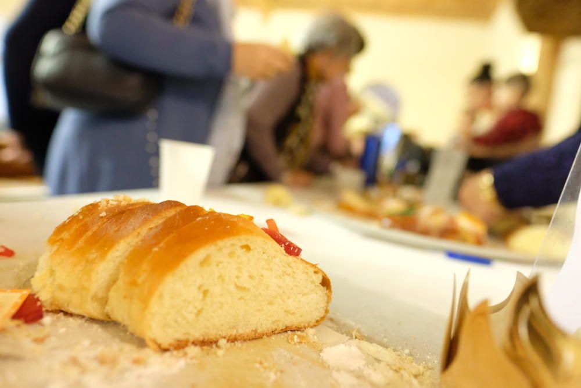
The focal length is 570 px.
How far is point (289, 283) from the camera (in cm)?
50.1
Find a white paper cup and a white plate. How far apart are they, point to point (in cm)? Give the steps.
White paper cup: pixel (184, 170), depth ≈ 75.3 cm
White plate: pixel (425, 241), depth ≈ 80.9 cm
Difference in the image plane ≈ 34.4 cm
Depth difference = 80.9 - 75.3 = 5.6 cm
Distance = √(difference in the image plane² + depth difference²) = √(34.4² + 5.6²) = 34.9 cm
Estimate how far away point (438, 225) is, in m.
0.935
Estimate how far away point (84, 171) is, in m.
0.942
